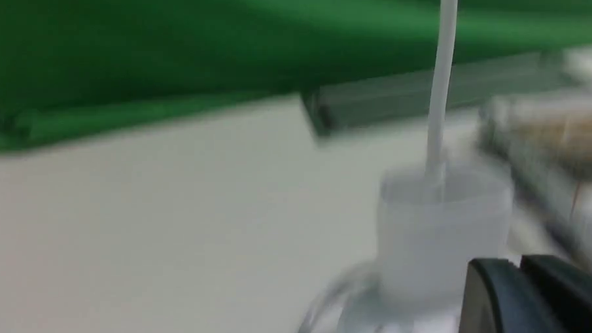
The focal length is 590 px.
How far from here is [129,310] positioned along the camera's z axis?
14.73 inches

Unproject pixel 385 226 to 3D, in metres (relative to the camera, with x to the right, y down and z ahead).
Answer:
(0.046, 0.031, 0.305)

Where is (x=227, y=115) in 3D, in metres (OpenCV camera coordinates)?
(-0.069, -0.051, 0.590)

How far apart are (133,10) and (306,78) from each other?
0.19 metres

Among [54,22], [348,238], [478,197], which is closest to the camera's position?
[478,197]

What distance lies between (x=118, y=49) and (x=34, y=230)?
21.9 cm

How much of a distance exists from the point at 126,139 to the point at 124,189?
0.09 m

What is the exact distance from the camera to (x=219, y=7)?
586 millimetres

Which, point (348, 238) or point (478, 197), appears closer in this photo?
point (478, 197)

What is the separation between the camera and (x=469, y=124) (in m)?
0.52

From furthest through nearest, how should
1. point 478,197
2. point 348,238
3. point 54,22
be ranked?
point 54,22 → point 348,238 → point 478,197

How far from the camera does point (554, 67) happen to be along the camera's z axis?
600 mm

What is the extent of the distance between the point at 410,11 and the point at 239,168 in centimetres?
26.4

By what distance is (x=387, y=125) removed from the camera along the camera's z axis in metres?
0.54

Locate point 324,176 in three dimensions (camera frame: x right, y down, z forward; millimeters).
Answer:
(23, 8, 477)

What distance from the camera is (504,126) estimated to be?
0.45m

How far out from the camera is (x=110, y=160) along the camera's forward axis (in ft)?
1.77

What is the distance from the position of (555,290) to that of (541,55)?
58.3 cm

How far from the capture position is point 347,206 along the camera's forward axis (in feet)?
1.45

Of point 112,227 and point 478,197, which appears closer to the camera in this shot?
point 478,197

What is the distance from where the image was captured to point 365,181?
0.46m

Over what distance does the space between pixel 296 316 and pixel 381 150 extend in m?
0.19

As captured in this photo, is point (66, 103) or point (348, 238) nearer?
point (348, 238)
